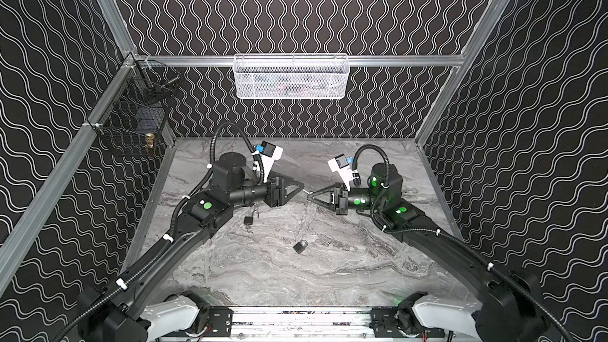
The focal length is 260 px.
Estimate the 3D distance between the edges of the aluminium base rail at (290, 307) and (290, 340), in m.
0.083
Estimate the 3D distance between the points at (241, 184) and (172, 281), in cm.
49.7
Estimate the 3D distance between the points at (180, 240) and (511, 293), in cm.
54.9
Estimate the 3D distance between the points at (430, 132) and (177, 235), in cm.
115.2
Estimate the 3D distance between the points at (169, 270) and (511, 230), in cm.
90.4
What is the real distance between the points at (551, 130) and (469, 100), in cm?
34.1
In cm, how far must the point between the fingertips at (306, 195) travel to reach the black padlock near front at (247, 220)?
34.7
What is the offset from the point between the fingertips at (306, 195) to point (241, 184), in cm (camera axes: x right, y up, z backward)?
-15.4, 3.9, 12.7
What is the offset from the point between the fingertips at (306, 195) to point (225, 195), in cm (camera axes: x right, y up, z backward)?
-18.4, 1.7, 15.3
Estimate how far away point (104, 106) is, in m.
0.767
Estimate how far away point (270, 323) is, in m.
0.769
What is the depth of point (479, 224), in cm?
87.7
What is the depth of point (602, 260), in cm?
52.9
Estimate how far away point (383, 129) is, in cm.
122.0
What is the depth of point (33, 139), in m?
1.095
